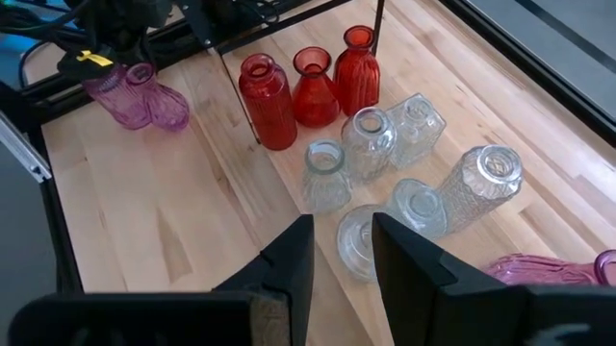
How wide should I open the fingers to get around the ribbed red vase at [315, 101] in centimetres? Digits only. 5.1
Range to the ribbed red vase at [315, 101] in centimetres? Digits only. 38.5
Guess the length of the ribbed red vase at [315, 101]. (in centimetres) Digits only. 10.1
